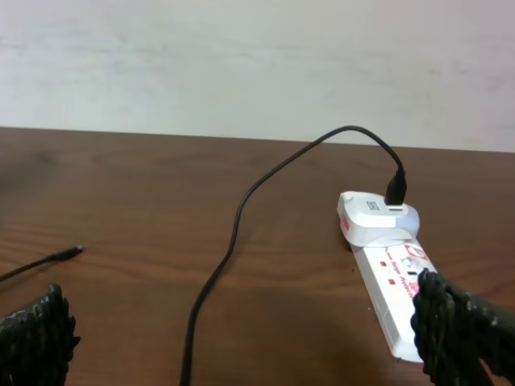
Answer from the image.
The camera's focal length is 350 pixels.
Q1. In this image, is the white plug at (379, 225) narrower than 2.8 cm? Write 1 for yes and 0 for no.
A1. 0

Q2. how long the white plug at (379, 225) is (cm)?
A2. 7.1 cm

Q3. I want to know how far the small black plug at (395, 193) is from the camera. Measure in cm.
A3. 33.5 cm

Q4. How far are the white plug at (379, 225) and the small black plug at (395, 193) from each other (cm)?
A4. 3.8 cm

